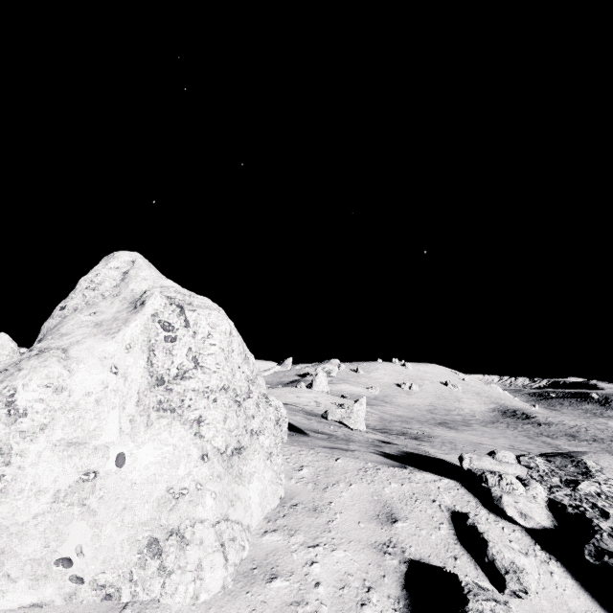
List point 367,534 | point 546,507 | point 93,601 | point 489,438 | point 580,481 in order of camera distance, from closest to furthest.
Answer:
point 93,601 → point 367,534 → point 546,507 → point 580,481 → point 489,438

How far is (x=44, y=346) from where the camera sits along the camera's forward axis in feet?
7.13

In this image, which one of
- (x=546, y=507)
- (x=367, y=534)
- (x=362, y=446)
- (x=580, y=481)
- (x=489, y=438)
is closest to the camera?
(x=367, y=534)

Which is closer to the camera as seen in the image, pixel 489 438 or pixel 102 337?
pixel 102 337

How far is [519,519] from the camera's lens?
10.3 ft

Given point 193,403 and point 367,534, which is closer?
point 193,403

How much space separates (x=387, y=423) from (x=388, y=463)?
1385 inches

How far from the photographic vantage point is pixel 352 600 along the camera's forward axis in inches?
83.6

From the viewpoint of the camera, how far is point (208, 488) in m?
2.29

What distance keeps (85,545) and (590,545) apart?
4035mm

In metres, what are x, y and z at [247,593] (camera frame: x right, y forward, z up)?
(-0.39, 2.03, -1.90)

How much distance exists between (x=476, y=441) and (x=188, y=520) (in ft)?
152

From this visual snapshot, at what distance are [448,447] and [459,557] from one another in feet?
97.3

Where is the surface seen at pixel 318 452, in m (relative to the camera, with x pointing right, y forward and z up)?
(0.16, 4.17, -1.99)

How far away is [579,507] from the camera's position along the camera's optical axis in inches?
123

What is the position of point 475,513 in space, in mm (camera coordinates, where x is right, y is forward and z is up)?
(1771, 3211, -2172)

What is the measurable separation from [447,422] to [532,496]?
6650 centimetres

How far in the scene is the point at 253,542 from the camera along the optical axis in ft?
8.09

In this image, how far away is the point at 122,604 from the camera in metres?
1.87

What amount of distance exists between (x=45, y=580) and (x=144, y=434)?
34.8 inches

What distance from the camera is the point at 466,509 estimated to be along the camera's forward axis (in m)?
3.25

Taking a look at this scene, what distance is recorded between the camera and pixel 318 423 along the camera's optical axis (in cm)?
794

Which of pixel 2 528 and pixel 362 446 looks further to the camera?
pixel 362 446
